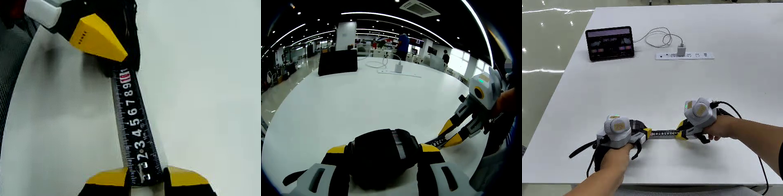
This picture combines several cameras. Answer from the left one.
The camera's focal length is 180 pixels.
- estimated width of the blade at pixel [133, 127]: 2.4 centimetres
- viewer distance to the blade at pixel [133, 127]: 13.4 centimetres
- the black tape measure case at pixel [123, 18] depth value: 15.0 centimetres
